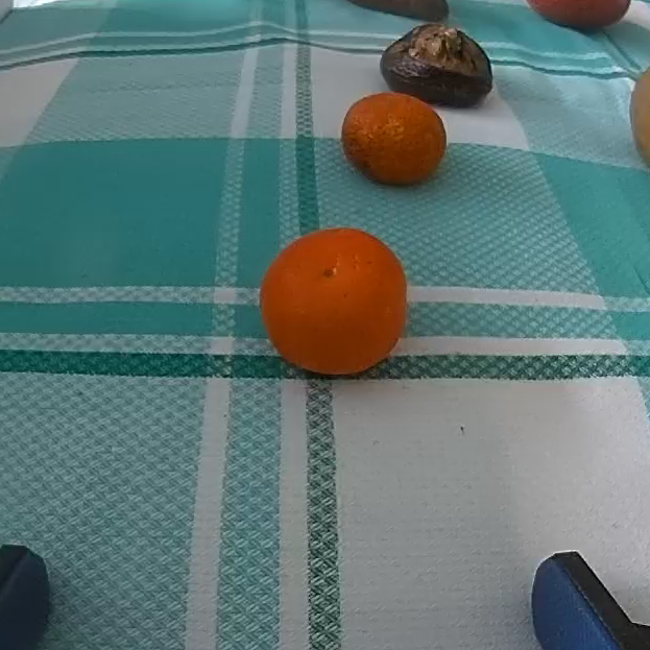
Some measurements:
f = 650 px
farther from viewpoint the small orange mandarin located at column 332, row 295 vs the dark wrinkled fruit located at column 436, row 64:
The dark wrinkled fruit
